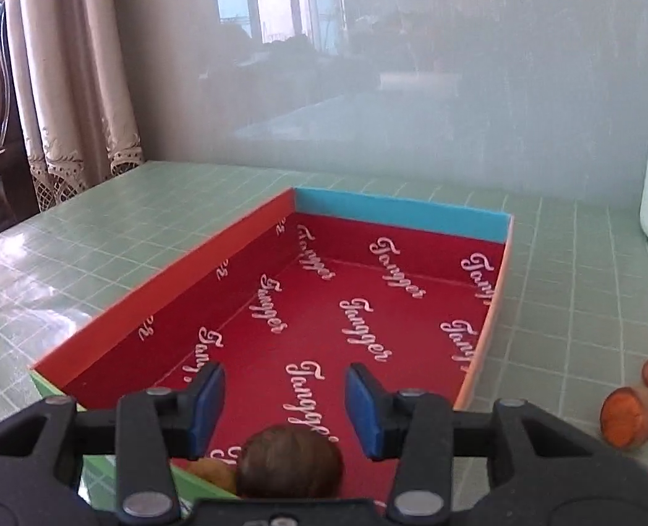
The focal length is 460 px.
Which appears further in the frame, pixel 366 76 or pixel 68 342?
pixel 366 76

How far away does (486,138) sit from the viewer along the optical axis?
1.572ft

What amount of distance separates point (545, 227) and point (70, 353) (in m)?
0.39

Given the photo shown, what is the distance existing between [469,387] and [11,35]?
0.82 meters

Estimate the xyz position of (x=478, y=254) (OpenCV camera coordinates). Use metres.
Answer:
(0.104, -0.006, 0.297)

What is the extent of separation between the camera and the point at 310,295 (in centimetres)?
31.4

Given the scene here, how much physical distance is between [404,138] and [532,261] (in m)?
0.25

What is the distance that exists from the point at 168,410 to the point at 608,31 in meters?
0.50

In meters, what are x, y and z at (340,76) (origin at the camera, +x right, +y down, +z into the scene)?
(0.023, -0.228, 0.533)

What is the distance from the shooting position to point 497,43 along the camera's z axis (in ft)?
1.40

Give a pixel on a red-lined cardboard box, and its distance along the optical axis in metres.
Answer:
[166,301], 0.244 metres

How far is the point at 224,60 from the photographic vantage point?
0.60 metres

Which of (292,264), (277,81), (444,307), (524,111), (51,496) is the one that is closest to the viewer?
(51,496)

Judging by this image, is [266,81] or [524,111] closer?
[524,111]

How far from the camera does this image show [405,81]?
0.50 meters

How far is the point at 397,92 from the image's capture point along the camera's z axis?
1.665 ft

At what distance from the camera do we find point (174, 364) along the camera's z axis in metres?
0.25

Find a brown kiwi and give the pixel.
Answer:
(289, 464)

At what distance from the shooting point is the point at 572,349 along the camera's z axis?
0.802ft
